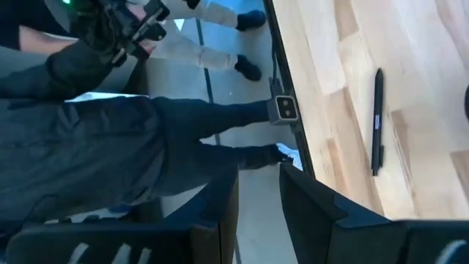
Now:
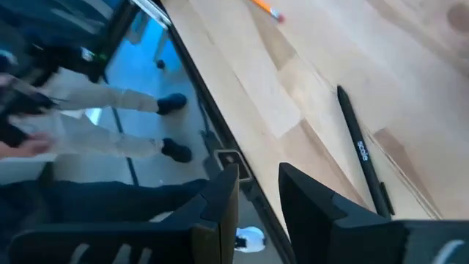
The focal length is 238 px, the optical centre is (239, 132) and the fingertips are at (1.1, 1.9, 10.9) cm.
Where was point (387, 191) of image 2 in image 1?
[383, 152]
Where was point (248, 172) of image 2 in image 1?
[296, 114]
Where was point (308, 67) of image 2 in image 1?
[364, 46]
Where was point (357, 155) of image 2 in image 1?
[372, 124]
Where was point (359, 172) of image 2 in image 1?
[370, 135]
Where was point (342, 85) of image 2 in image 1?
[383, 68]
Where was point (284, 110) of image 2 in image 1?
[335, 76]
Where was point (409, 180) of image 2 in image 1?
[401, 149]
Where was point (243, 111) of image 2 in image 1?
[305, 67]
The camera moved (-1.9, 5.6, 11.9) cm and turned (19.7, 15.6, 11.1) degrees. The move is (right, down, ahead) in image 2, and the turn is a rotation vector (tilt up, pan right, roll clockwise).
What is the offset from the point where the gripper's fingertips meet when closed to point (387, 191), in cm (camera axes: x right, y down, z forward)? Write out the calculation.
In image 1: (383, 152)
Lens distortion: small
Without the rotation = (383, 152) rotated by (-19.7, -15.6, -11.1) degrees = (320, 211)
Shift in x = 320 − 387 = -67 px
Pixels from centre = 320 − 239 = 81 px
Depth = (focal length × move right − pixels from centre × move ahead) ÷ shift = (238 × (-1.9) − 81 × 11.9) ÷ (-67) = (-452.2 − 963.9) ÷ (-67) = -1416.1 ÷ (-67) = 21.1 cm
Right of the camera = (x − centre x) × depth ÷ focal length = (387 − 239) × 21.1 ÷ 238 = 13.1 cm
Down from the camera = (y − centre y) × depth ÷ focal length = (191 − 132) × 21.1 ÷ 238 = 5.2 cm
From the fingertips = (right, down, depth) − fingertips = (13.1, 5.2, 21.1) − (1.1, 1.9, 10.9) = (12.0, 3.3, 10.2) cm
Between the fingers? no
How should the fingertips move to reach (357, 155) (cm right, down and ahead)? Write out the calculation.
In image 1: (372, 124)
Lens distortion: small
Without the rotation = (372, 124) rotated by (-19.7, -15.6, -11.1) degrees = (303, 186)
Shift in x = 303 − 357 = -54 px
Pixels from centre = 303 − 239 = 64 px
Depth = (focal length × move right − pixels from centre × move ahead) ÷ shift = (238 × (-1.9) − 64 × 11.9) ÷ (-54) = (-452.2 − 761.6) ÷ (-54) = -1213.8 ÷ (-54) = 22.5 cm
Right of the camera = (x − centre x) × depth ÷ focal length = (357 − 239) × 22.5 ÷ 238 = 11.2 cm
Down from the camera = (y − centre y) × depth ÷ focal length = (155 − 132) × 22.5 ÷ 238 = 2.2 cm
From the fingertips = (right, down, depth) − fingertips = (11.2, 2.2, 22.5) − (1.1, 1.9, 10.9) = (10.1, 0.3, 11.6) cm
Between the fingers? no
